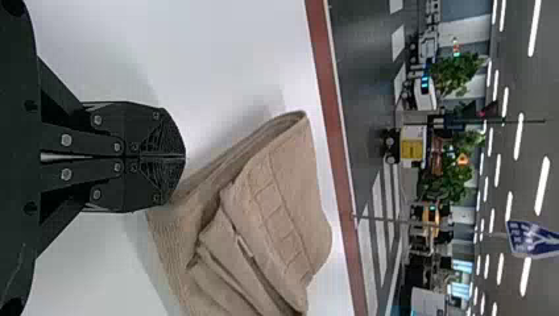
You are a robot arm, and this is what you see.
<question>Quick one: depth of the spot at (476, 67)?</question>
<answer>804.4 centimeters.</answer>
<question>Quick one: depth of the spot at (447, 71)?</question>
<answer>789.1 centimeters.</answer>
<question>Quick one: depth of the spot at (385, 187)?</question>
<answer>541.6 centimeters.</answer>
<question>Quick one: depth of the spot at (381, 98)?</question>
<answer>504.9 centimeters.</answer>
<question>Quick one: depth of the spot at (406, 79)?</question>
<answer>747.0 centimeters.</answer>
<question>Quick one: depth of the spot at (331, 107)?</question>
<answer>299.5 centimeters.</answer>
